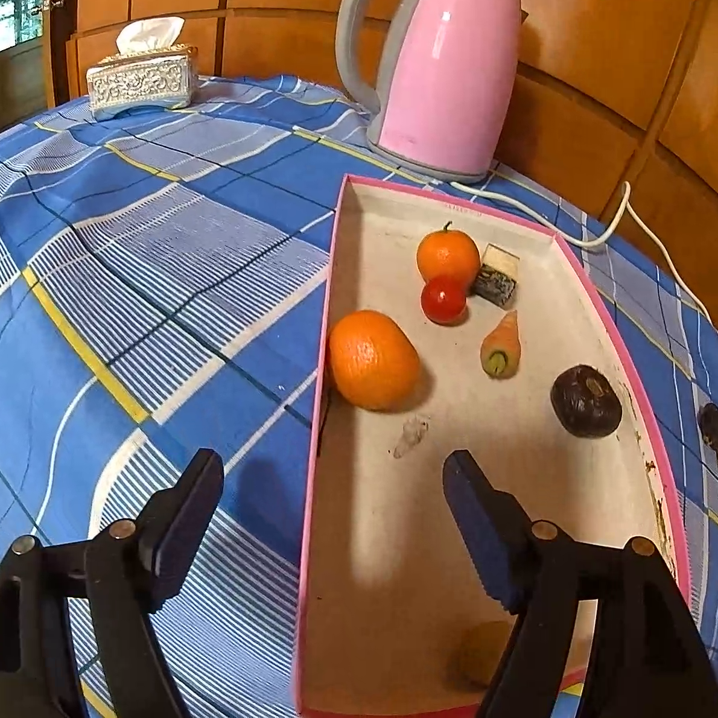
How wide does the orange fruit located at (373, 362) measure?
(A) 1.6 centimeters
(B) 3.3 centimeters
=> B
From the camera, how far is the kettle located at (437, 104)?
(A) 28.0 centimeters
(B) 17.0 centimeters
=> A
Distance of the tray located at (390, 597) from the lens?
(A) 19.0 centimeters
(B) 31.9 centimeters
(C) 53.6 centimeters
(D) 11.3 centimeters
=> D
